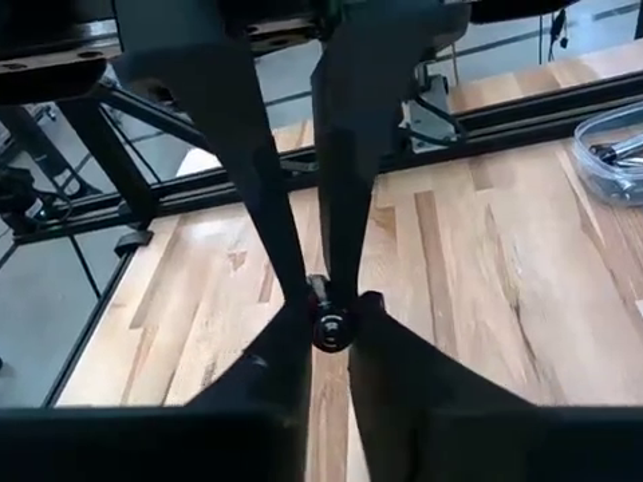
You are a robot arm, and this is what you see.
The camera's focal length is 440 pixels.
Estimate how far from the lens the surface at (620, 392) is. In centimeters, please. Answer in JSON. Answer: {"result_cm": 30.9}
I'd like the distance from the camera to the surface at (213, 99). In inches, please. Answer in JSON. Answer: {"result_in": 3.9}
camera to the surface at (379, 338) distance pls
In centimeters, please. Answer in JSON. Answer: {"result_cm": 8.1}
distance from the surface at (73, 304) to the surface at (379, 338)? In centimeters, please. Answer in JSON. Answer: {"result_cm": 217.1}
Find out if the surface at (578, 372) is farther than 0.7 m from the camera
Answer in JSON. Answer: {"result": false}
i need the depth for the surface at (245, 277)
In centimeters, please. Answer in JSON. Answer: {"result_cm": 50.0}
